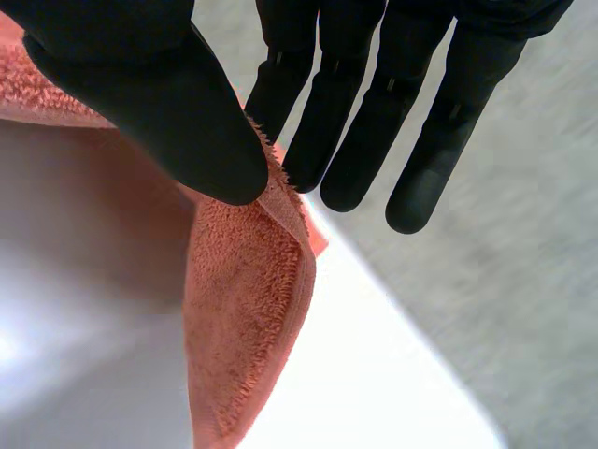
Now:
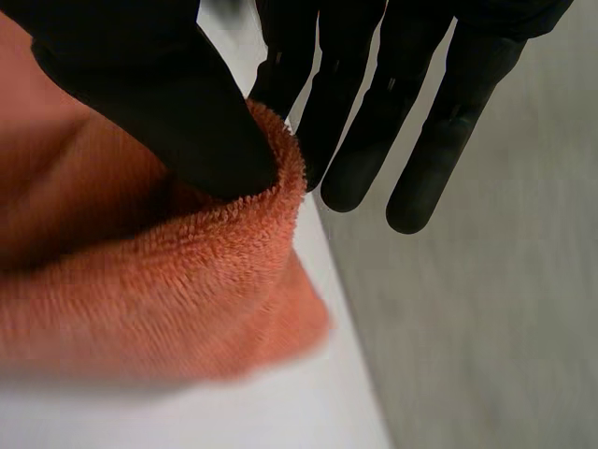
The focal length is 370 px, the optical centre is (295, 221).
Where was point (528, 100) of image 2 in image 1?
out of view
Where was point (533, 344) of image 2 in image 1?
[488, 166]
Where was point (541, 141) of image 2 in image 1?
out of view
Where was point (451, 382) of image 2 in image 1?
[433, 232]
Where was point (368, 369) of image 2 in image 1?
[361, 256]
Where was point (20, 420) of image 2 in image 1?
out of view
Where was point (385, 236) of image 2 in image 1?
hidden
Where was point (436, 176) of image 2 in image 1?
on the gripper
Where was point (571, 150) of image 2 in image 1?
out of view
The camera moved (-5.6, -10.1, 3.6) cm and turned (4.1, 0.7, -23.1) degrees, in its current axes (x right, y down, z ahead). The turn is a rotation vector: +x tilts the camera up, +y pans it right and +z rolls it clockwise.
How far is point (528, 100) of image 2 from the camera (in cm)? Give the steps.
In image 1: out of view, so can't triangulate
Estimated depth ≈ 57.2 cm
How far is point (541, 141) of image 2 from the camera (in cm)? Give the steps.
In image 1: out of view, so can't triangulate
Estimated depth ≈ 55.7 cm
